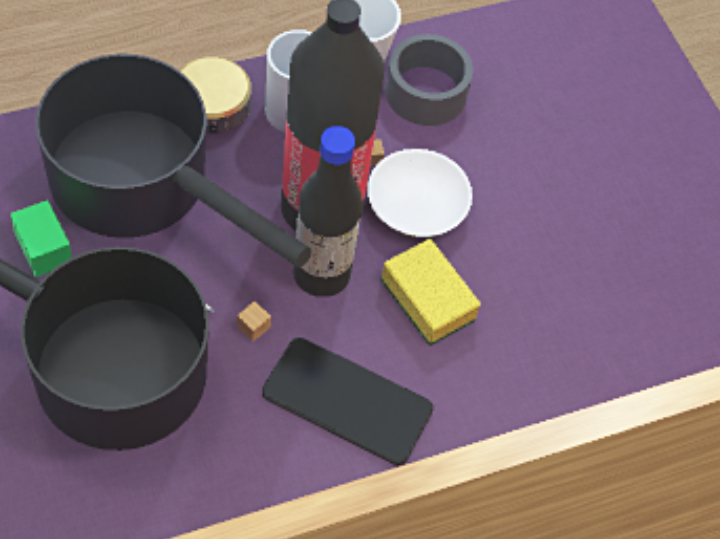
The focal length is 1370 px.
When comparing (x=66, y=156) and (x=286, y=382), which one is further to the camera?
(x=66, y=156)

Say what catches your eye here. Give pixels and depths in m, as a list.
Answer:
- can (221, 91): 1.489 m
- sponge (429, 292): 1.380 m
- block (40, 238): 1.372 m

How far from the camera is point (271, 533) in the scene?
75.9cm

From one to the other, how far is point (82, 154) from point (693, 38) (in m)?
1.35

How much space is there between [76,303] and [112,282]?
4.1cm

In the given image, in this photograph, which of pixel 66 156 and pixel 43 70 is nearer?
pixel 66 156

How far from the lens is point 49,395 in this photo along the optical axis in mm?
1242

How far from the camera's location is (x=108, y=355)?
4.426 ft

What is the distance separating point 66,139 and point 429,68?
0.42 metres

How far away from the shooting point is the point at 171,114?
1489 mm

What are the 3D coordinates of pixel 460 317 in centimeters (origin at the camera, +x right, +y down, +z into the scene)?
(10.0, 4.8, 137.5)

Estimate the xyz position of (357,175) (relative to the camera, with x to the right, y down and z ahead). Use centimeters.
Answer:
(-0.2, -9.4, 136.1)

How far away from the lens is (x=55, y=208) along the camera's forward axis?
1435mm

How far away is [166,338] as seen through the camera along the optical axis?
4.475 ft

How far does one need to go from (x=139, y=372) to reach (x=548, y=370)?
0.41 metres

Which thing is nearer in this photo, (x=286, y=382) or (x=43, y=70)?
(x=286, y=382)

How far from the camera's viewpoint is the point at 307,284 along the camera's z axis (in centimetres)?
139.4

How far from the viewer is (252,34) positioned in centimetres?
236.0
